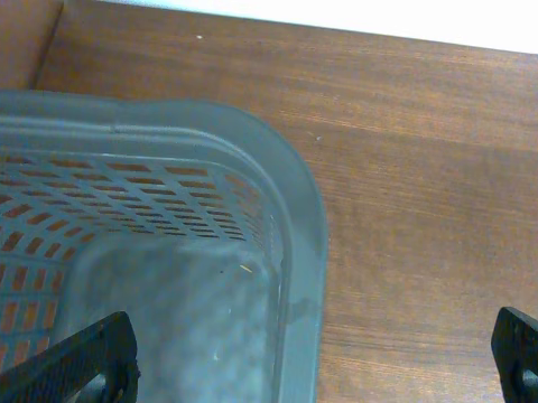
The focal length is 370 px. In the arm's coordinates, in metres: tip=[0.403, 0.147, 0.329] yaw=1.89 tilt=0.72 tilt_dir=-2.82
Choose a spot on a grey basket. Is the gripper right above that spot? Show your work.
Grey basket: pixel (141, 211)
Going straight down, the gripper lands at: (314, 319)
Offset right in the picture ≈ -0.155 m
Offset up in the picture ≈ 0.083 m
Picture right, in the arm's axes = (cos(yaw), sin(yaw)) = (cos(1.89), sin(1.89)) = (-0.314, 0.949)
Picture up, in the arm's axes = (-sin(yaw), cos(yaw)) = (-0.949, -0.314)
Move = offset right × picture right + offset up × picture up = -0.155 × (-0.314, 0.949) + 0.083 × (-0.949, -0.314) = (-0.030, -0.173) m
Target = tip + move = (0.403, 0.147) + (-0.030, -0.173) = (0.373, -0.026) m
Length of the move = √((-0.030)² + (-0.173)²) = 0.176 m
Lined up (within 0.02 m)? 0.176 ≥ 0.02, so no
